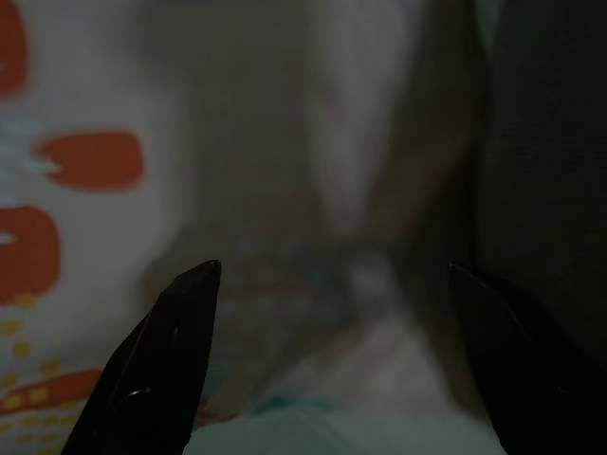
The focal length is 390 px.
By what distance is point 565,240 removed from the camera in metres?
0.088

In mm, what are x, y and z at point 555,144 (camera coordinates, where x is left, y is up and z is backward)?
(-56, 17, -84)

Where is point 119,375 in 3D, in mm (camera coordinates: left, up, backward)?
(33, -28, -70)

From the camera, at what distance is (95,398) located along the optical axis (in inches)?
2.94

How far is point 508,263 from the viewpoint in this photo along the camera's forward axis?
10.3 centimetres

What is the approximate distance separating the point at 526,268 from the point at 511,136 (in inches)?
1.35

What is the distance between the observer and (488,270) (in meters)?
0.111

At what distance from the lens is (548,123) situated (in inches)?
3.37

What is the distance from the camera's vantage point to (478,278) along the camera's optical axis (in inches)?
3.92

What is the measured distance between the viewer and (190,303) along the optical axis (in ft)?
0.280

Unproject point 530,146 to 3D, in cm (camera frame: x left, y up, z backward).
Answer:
(-5.5, 1.8, -9.1)

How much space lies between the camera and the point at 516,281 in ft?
0.324

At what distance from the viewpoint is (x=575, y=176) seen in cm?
7.9
